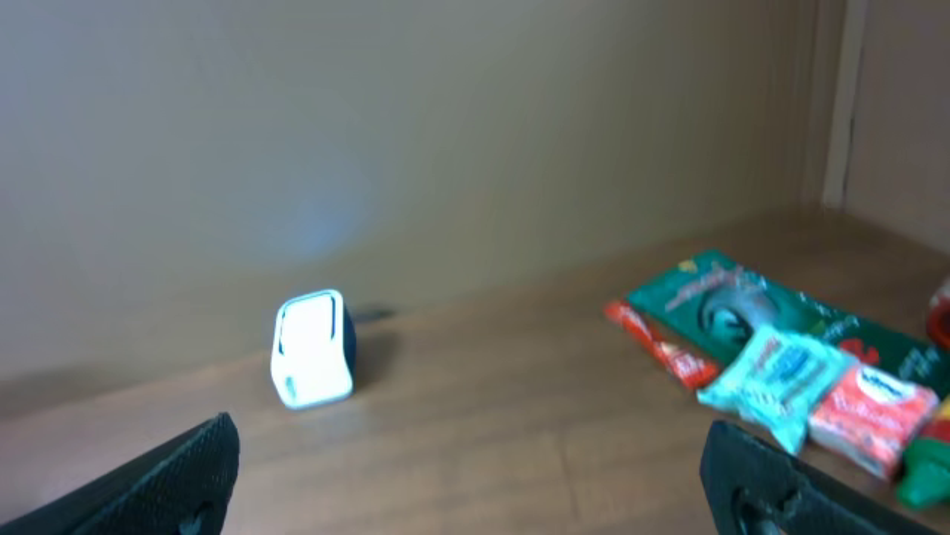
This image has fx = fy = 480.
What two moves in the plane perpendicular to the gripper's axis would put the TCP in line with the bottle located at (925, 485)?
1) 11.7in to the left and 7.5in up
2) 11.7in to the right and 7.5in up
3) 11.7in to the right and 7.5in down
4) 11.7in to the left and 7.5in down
3
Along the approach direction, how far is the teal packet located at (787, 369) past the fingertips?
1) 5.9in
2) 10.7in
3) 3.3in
2
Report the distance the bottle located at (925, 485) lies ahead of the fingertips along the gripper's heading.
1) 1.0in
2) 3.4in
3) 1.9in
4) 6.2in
4
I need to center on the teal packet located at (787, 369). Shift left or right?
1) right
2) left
1
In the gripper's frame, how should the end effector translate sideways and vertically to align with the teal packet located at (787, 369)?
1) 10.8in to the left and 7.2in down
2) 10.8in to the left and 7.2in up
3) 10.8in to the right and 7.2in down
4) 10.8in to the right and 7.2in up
3
